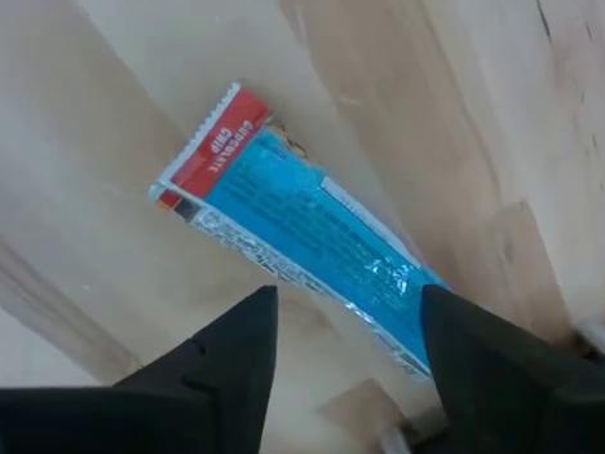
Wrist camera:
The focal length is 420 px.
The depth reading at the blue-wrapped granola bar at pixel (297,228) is 13.0 centimetres.
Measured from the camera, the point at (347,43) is 12.5 centimetres away.
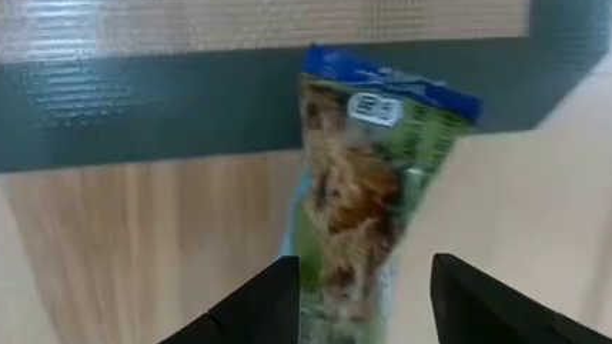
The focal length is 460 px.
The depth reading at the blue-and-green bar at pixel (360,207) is 10.8 centimetres.
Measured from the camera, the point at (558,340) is 6.2 centimetres away.
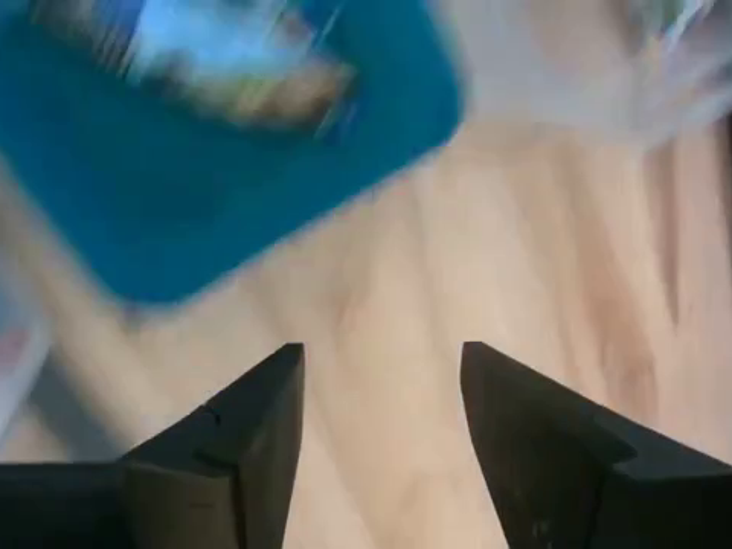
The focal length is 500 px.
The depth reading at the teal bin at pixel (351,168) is 17.3 centimetres.
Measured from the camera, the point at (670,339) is 28.9 centimetres away.
